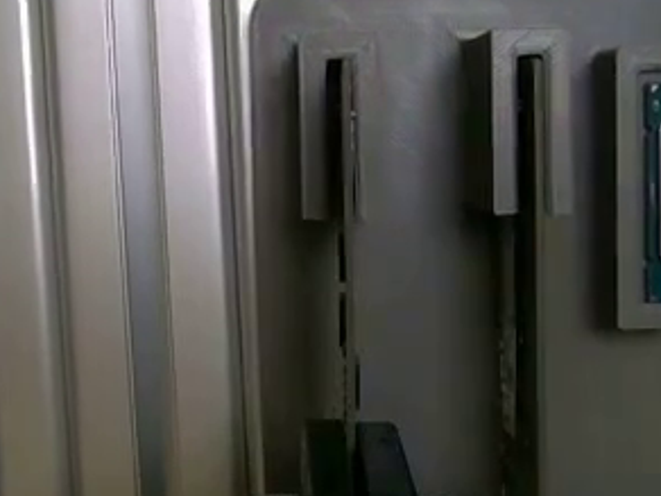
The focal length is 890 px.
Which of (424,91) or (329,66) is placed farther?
(424,91)

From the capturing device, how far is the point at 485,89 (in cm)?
17.2

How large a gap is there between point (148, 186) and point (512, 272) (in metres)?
0.081

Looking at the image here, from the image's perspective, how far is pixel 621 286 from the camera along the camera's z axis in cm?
18.6

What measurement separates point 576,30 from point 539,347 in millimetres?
68

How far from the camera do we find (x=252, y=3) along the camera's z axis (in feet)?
0.630

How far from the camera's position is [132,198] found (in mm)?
197

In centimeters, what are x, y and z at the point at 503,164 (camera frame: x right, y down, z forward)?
(3.2, -1.6, 16.9)

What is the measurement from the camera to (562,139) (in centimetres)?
17.0

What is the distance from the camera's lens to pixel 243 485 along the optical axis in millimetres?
202

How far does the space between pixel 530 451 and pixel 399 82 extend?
0.265 feet

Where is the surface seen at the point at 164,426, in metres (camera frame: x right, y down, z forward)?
(-0.038, 0.040, 0.202)

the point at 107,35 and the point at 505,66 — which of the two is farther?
the point at 107,35

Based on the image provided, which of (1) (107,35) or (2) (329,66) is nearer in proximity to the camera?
(2) (329,66)

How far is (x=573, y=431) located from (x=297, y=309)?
0.215 feet

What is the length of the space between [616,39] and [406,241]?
2.44 inches

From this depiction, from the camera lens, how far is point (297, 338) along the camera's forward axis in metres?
0.196

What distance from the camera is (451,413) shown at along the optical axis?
0.197m

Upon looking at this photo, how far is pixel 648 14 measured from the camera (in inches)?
7.50

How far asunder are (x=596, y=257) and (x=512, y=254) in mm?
22

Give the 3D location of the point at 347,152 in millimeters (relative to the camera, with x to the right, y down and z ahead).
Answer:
(3, -18, 166)
